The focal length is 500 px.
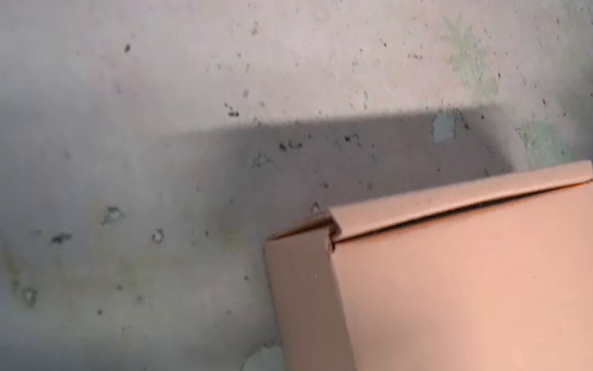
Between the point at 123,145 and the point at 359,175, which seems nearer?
the point at 123,145

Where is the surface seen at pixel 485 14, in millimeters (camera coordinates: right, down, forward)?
(79, -66, 198)

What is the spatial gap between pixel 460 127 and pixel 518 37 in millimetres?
56

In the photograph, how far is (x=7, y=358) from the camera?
124mm

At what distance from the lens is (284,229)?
0.15 meters

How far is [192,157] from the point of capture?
0.473 ft

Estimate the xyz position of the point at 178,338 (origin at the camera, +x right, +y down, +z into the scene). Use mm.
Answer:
(-28, 37, 136)

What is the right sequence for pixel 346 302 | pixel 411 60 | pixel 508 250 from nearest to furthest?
pixel 346 302 < pixel 508 250 < pixel 411 60

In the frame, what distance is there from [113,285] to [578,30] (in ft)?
0.73

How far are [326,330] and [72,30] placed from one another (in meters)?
0.09

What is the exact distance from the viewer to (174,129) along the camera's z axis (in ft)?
0.47

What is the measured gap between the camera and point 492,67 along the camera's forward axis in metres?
0.20

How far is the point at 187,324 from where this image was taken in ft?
0.45

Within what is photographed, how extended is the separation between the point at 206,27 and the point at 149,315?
0.07 metres

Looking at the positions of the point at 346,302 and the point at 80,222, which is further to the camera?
the point at 80,222

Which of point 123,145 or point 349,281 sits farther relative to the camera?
point 123,145

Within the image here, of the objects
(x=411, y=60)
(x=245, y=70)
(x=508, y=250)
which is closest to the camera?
(x=508, y=250)

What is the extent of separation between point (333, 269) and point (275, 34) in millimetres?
78

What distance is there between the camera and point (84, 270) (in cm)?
13.1

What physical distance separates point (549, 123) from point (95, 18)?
173 millimetres

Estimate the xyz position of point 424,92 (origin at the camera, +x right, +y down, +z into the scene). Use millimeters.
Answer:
(47, -31, 179)

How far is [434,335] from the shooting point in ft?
0.38

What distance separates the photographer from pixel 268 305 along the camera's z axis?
146 mm
